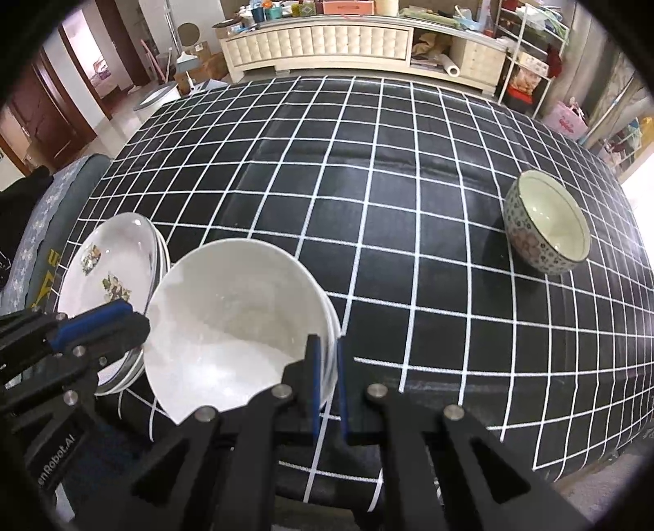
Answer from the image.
<question>How far off is the white grid at (368, 183) from whoever took this picture?
1. 148 millimeters
2. 225 millimeters</question>
<answer>2</answer>
<question>How far off is the spot at pixel (319, 240) from whoever took this picture?
1. 330 millimeters
2. 205 millimeters
3. 79 millimeters
4. 127 millimeters</question>
<answer>2</answer>
<question>How far off is the white bowl at (229, 319) from whoever took this picture?
1. 149 millimeters
2. 523 millimeters
3. 279 millimeters</question>
<answer>1</answer>
<question>How far off is the spot at pixel (189, 124) from whoever took this picture?
1. 309 millimeters
2. 207 millimeters</question>
<answer>1</answer>
<question>How far off is the spot at pixel (215, 76) from whoever took this picture?
1. 2762 millimeters
2. 1784 millimeters
3. 744 millimeters
4. 1152 millimeters</question>
<answer>4</answer>
